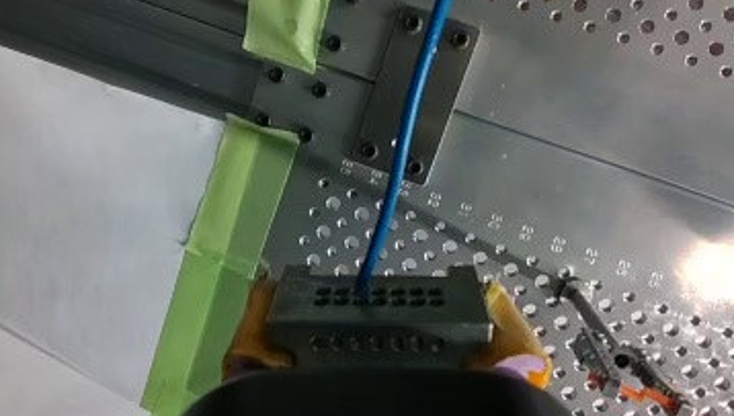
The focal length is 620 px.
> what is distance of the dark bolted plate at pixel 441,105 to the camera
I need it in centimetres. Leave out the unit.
37.8
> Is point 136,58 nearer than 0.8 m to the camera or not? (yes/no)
Yes
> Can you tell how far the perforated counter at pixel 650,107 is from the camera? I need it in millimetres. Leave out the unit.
362
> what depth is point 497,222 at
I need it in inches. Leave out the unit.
15.1
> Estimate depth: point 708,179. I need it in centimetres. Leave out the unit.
36.1
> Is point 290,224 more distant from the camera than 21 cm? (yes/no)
Yes
